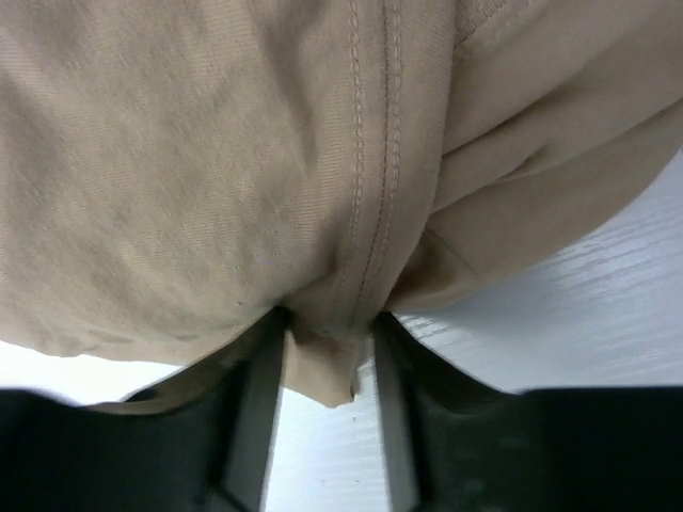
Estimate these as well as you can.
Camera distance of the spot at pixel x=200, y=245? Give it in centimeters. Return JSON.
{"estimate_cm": 10.8}

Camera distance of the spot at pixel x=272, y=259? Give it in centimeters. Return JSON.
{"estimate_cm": 11.0}

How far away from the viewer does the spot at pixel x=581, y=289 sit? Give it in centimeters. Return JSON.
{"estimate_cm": 12.6}

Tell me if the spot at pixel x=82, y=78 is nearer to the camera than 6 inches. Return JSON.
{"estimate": true}

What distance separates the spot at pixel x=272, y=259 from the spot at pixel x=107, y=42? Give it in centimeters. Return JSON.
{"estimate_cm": 5.8}

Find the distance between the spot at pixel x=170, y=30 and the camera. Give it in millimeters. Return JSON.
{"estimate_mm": 80}

